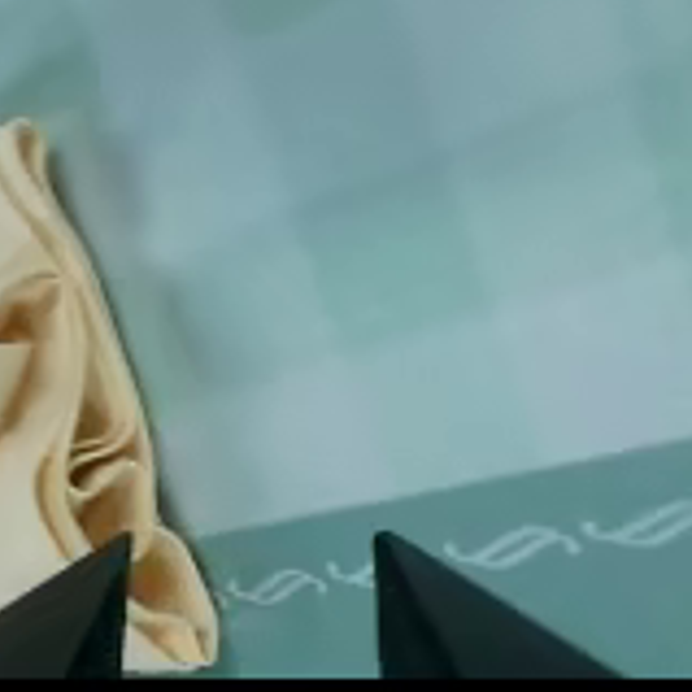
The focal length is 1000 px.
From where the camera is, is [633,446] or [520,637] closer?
[520,637]

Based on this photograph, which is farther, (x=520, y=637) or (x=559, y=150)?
(x=559, y=150)

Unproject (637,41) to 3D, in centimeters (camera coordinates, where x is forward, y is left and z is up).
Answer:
(21.0, -5.8, 6.1)

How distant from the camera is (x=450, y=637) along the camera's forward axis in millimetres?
150

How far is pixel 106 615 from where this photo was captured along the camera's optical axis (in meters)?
0.163

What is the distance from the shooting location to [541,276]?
0.234 m

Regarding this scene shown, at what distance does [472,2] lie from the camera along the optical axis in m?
0.221

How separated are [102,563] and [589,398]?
122 mm

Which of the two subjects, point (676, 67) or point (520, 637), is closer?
point (520, 637)

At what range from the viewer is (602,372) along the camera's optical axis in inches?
9.32

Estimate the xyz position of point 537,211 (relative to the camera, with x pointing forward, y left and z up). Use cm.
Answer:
(22.9, -4.2, 3.0)

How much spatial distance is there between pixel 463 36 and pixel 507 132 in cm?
2.3

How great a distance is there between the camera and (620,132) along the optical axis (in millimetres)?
219

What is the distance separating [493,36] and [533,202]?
37 millimetres

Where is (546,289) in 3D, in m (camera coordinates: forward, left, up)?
(0.235, -0.046, 0.013)

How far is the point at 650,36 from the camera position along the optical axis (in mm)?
209

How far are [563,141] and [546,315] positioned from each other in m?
0.039

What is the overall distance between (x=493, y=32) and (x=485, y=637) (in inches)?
5.25

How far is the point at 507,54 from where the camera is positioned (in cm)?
22.3

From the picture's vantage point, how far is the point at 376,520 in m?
0.273

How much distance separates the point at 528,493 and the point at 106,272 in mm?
133
